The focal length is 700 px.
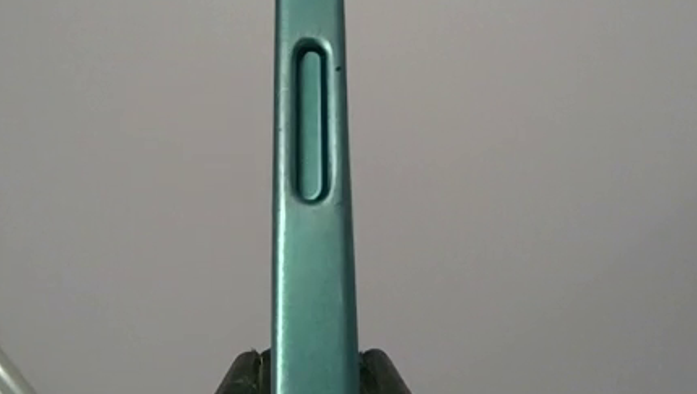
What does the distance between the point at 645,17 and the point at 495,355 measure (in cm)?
24.2

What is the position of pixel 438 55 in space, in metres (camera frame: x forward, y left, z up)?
(0.473, -0.060, 0.096)

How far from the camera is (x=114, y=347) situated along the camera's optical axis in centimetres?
58.9

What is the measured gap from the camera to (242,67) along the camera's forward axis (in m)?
0.513

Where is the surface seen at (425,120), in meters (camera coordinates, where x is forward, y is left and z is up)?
(0.484, -0.052, 0.053)

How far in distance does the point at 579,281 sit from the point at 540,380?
0.243 ft

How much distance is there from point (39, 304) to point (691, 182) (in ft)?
1.690

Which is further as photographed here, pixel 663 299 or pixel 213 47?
pixel 213 47

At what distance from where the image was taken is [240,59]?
0.511 meters

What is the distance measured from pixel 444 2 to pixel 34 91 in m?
0.345

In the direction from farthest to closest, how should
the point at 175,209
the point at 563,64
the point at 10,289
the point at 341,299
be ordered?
1. the point at 10,289
2. the point at 175,209
3. the point at 563,64
4. the point at 341,299

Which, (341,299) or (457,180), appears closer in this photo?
(341,299)

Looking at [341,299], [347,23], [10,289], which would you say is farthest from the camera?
[10,289]

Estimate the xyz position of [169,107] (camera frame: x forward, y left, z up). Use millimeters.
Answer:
(535, 140, 70)

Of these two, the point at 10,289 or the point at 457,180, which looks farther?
the point at 10,289

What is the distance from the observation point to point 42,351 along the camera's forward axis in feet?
2.003

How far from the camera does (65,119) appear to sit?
1.845 feet

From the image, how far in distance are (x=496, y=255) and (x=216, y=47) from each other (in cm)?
25.1

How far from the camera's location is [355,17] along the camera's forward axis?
1.585ft

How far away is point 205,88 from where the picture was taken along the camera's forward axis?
1.718ft

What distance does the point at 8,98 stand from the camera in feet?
1.883

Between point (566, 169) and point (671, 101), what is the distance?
2.93 inches

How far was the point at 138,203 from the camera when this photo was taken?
55.8cm
